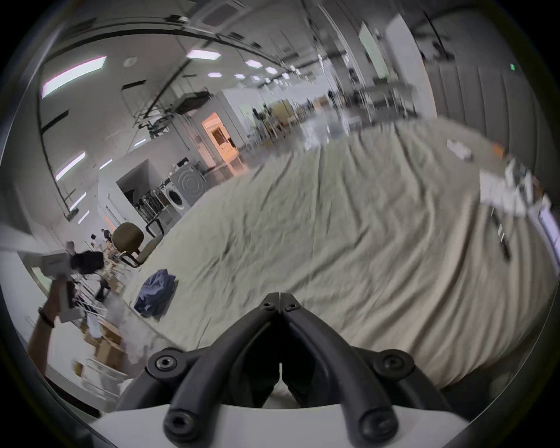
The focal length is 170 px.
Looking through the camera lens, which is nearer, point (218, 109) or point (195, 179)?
point (195, 179)

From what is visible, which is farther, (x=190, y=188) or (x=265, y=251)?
(x=190, y=188)

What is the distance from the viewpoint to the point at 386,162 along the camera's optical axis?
482mm

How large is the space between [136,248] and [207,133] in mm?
7014

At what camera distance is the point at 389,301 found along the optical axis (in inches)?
8.12

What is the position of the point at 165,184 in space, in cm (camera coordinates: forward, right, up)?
(234.6, -197.5, 68.4)

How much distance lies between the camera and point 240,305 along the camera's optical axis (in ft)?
1.07

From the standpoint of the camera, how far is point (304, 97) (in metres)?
5.55

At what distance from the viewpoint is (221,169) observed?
5.74 meters

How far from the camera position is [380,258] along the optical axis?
10.61 inches

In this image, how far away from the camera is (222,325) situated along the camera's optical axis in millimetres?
302

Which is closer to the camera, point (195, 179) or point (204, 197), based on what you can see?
point (204, 197)

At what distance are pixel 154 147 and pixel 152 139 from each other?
40.7 centimetres

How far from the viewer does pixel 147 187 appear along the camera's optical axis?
18.340ft

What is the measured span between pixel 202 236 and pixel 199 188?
2.39 metres

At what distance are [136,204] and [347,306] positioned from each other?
783.9 centimetres

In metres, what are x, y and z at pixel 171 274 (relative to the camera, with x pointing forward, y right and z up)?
(0.566, -0.446, -0.206)

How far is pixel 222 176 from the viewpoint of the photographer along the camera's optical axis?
14.897 feet

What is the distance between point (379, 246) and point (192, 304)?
0.49m

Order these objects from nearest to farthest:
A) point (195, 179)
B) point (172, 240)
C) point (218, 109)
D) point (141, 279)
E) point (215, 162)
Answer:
point (141, 279), point (172, 240), point (195, 179), point (218, 109), point (215, 162)

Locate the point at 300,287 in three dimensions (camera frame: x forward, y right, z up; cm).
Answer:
(30.5, 4.0, -12.3)

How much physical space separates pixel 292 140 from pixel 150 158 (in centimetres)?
590.7

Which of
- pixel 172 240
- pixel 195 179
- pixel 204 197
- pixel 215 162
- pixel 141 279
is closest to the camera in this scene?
pixel 141 279
